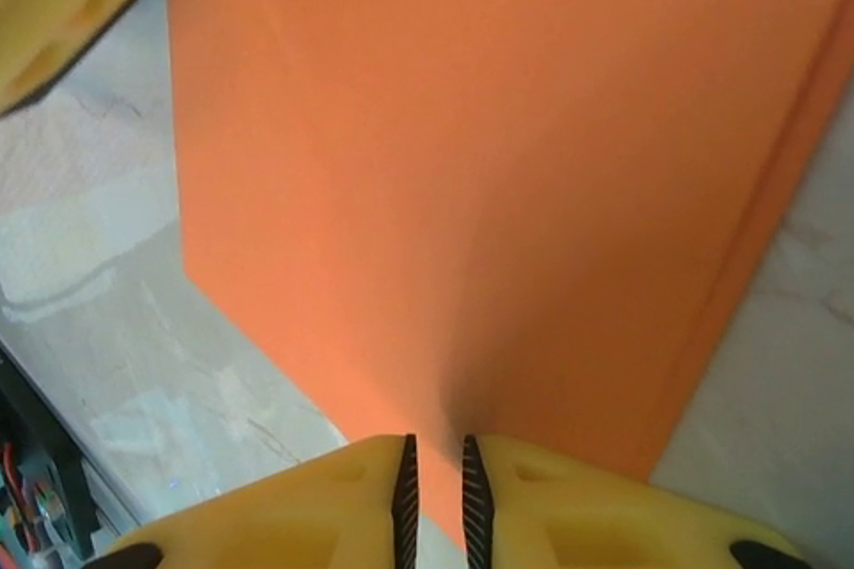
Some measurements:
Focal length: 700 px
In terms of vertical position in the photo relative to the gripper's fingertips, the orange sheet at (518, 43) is further up.
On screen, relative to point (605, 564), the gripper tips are higher.
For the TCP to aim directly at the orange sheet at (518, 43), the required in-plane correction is 0.7 centimetres right and 5.7 centimetres up.
